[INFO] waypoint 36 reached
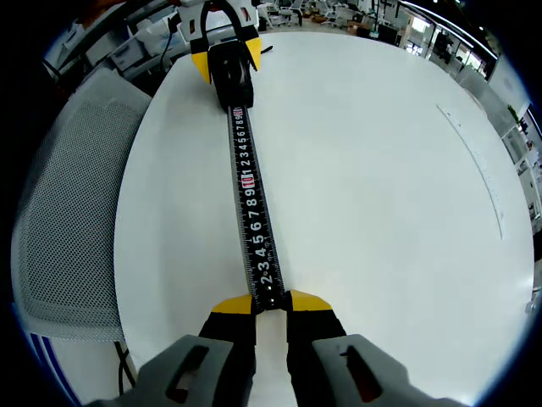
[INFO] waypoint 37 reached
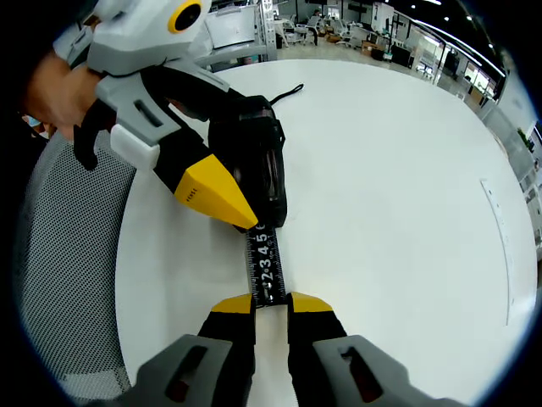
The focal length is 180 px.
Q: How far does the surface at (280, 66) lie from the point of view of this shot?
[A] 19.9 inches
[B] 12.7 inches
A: [B]
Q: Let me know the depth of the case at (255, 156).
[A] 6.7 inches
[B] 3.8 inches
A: [B]
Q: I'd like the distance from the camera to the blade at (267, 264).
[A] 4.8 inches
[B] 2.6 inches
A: [A]
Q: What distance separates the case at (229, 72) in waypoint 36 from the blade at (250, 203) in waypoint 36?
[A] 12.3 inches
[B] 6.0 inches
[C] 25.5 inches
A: [B]
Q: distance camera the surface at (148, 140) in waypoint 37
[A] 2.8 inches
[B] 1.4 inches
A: [A]
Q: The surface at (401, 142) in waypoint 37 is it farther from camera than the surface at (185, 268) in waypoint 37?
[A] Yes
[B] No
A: [A]
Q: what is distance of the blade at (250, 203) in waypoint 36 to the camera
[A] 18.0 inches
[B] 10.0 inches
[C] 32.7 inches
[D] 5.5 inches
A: [D]
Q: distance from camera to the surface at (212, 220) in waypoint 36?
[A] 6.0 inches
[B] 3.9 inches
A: [A]
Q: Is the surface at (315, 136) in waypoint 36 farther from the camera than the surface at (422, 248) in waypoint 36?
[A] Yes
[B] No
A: [A]
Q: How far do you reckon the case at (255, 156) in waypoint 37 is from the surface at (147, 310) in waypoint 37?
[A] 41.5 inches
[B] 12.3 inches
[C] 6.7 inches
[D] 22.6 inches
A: [C]
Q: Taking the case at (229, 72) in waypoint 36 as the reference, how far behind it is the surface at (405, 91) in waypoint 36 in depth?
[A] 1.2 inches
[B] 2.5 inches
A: [B]
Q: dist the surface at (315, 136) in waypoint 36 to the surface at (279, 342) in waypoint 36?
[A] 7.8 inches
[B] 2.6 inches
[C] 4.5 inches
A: [A]
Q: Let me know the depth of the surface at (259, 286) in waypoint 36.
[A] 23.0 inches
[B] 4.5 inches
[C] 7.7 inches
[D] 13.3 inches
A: [B]
